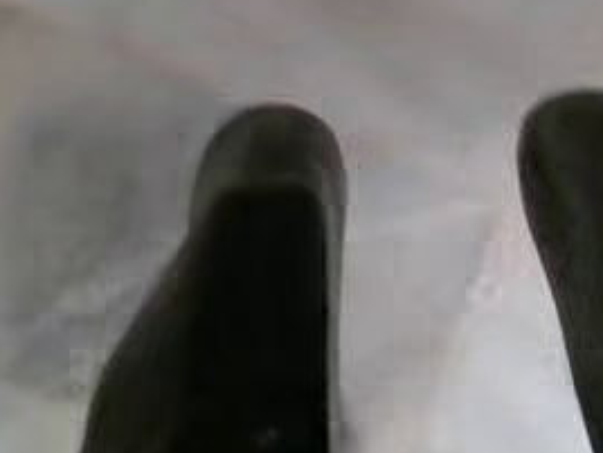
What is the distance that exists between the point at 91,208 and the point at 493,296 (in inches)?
11.40

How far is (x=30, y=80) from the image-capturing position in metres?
0.650

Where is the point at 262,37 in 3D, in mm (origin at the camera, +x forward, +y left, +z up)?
(642, 28, 137)

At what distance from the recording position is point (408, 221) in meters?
0.637

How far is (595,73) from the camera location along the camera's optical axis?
0.636 m

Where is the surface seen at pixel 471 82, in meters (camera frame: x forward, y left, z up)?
(0.636, -0.122, 0.104)

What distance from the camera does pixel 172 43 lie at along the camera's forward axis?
64.5 centimetres

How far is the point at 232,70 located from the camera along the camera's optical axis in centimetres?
64.3

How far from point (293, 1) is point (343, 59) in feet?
0.184

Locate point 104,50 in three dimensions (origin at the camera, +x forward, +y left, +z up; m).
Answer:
(0.648, 0.142, 0.128)

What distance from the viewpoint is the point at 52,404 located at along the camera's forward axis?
64.5 cm

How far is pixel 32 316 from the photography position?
0.647 metres

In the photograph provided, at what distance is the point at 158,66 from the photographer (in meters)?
0.645

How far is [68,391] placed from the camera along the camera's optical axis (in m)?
0.645
